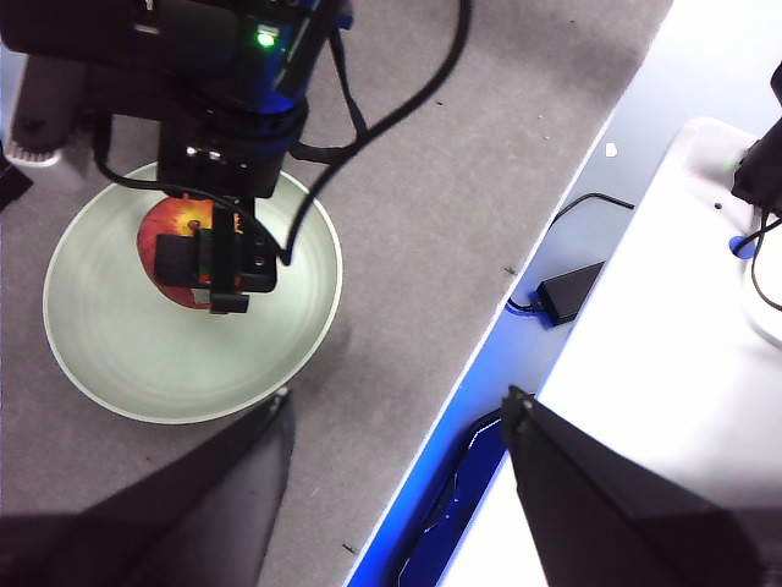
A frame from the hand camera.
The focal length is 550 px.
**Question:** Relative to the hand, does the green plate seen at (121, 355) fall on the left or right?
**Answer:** left

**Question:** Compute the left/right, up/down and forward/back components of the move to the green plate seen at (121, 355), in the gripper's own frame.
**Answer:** left 18.9 cm, down 10.0 cm, forward 22.6 cm

